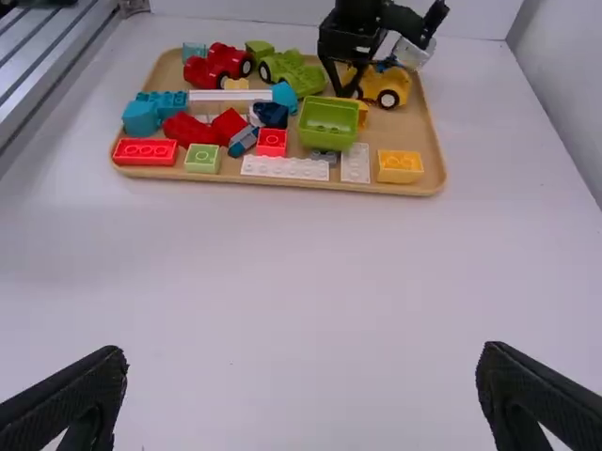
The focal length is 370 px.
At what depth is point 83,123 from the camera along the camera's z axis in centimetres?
45.3

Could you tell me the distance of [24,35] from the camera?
0.50 m

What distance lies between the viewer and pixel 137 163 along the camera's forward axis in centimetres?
40.2

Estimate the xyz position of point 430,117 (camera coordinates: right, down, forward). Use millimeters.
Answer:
(168, -147, 482)

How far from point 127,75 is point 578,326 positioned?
0.61m

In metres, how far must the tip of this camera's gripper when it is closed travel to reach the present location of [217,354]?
0.22

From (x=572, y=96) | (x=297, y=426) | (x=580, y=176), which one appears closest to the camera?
(x=297, y=426)

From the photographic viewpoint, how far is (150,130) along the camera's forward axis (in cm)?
43.4

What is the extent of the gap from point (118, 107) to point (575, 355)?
0.57m

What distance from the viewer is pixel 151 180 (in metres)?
0.40

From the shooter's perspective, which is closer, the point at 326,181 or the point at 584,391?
the point at 584,391

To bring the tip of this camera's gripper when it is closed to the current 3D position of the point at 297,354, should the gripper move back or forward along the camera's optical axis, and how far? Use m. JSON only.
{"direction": "forward", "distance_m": 0.204}

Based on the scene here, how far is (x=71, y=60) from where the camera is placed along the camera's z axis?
502 mm

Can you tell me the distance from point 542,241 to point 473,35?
1.466 feet

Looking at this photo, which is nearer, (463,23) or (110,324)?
(110,324)

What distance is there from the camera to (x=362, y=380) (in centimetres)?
28.9

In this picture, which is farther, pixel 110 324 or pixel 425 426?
pixel 110 324

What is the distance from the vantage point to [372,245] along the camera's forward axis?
36.7 centimetres

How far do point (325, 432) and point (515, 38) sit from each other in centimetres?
72.1

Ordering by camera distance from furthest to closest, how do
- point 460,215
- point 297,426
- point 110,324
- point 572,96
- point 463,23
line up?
point 463,23, point 572,96, point 460,215, point 110,324, point 297,426

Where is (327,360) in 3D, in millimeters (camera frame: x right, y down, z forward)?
(21, 105, 297)

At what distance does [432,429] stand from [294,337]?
12.3 centimetres

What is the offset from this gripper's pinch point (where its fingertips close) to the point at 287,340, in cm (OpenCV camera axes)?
(-1.3, 5.7, 21.0)

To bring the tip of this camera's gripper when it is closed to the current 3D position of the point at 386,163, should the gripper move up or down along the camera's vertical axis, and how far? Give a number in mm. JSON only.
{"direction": "up", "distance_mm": 108}

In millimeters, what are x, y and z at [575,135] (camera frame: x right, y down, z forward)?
(371, -128, 495)

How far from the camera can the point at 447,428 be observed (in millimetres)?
272

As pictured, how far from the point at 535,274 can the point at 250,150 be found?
1.071 feet
